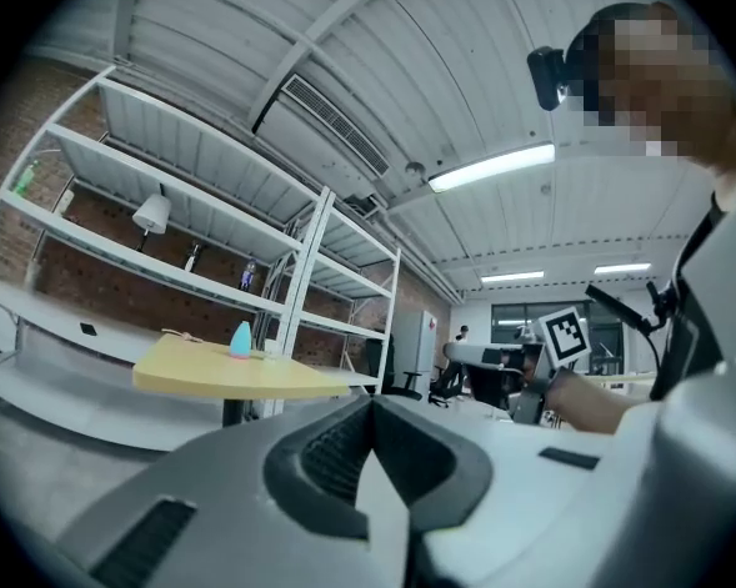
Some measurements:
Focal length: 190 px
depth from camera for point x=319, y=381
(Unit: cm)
Point x=319, y=381 sits about 57.7 centimetres away.

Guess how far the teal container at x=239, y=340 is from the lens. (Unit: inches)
I'd estimate 24.8 inches.

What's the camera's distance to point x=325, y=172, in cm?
182.9 centimetres, roughly.

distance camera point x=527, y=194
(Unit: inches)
69.1 inches.

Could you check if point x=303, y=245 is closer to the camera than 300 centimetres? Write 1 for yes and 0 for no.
1

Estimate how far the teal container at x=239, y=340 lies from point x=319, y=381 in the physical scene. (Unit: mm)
My estimate is 352 millimetres.

